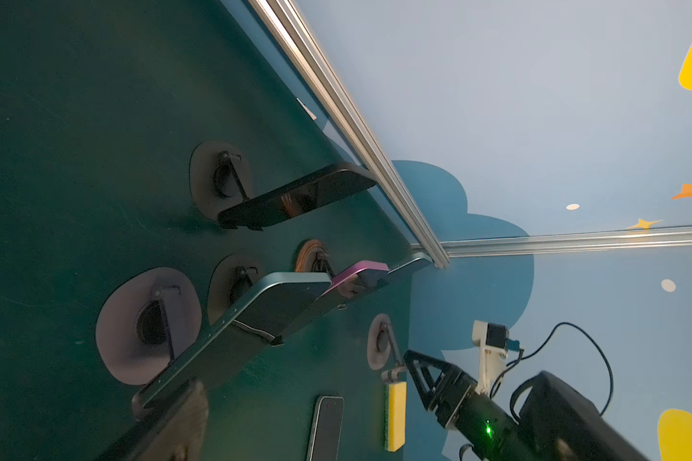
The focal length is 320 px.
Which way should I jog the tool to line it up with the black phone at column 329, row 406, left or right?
Left.

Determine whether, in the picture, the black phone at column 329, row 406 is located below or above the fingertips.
Below.

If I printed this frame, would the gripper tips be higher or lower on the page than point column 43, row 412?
Higher.

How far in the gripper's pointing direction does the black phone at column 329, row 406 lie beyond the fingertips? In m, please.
Approx. 0.243 m.

